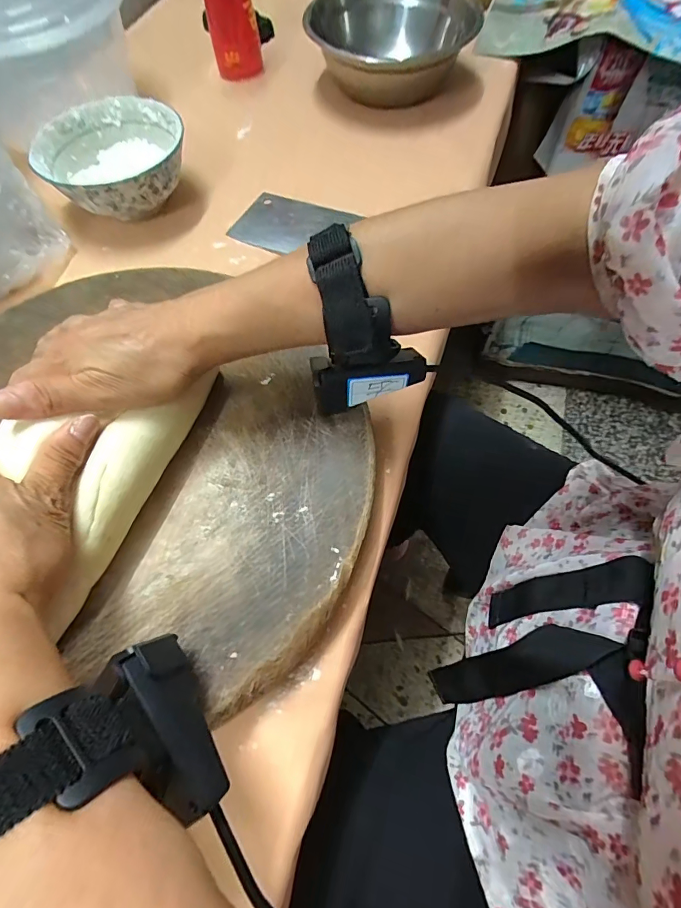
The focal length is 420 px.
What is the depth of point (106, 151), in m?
0.413
